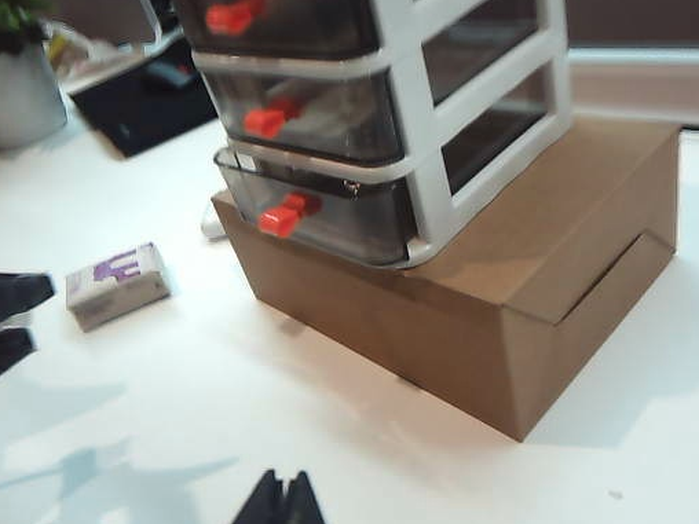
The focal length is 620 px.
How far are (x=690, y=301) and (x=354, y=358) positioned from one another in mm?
200

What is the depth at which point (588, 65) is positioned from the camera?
65.5cm

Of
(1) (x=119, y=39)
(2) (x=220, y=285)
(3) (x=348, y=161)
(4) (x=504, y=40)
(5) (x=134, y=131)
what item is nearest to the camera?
(3) (x=348, y=161)

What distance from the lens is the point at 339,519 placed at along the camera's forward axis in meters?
0.309

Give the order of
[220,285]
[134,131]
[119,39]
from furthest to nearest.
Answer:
[119,39]
[134,131]
[220,285]

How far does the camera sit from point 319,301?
1.299 ft

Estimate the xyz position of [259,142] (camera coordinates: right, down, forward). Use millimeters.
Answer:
(-49, -64, 335)

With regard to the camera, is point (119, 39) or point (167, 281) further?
point (119, 39)

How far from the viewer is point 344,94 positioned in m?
0.270

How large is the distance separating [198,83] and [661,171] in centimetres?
71.2

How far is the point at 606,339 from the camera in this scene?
1.167 feet

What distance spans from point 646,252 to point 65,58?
121.2 cm

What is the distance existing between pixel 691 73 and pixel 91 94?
0.857 meters

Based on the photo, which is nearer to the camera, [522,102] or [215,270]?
[522,102]

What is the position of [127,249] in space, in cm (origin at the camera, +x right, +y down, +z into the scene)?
(-21.1, -1.2, 59.5)

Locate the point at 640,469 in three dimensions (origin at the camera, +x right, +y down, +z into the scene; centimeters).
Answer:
(13.4, 9.5, 29.1)

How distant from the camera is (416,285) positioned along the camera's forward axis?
304mm

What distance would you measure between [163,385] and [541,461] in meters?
0.249

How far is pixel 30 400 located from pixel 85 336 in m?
0.065

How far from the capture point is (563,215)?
1.015 ft

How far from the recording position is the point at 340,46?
0.841 ft

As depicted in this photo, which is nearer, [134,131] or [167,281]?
[167,281]

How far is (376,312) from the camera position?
350mm
